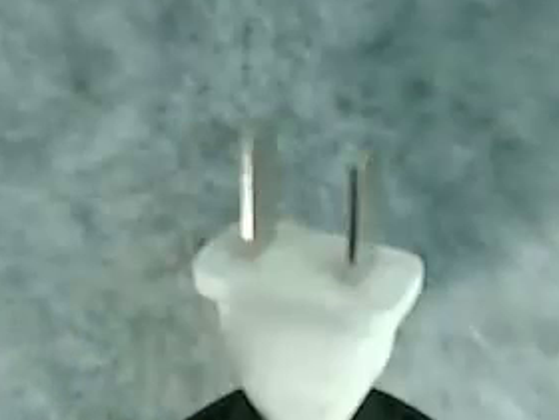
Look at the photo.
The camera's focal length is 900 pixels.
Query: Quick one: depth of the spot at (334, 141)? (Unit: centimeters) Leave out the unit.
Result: 11.9
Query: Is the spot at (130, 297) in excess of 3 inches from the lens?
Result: yes
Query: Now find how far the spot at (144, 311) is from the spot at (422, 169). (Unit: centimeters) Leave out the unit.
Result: 4.5
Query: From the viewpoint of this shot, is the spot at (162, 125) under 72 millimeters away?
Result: no
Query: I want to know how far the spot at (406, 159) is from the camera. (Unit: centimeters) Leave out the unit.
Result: 11.9
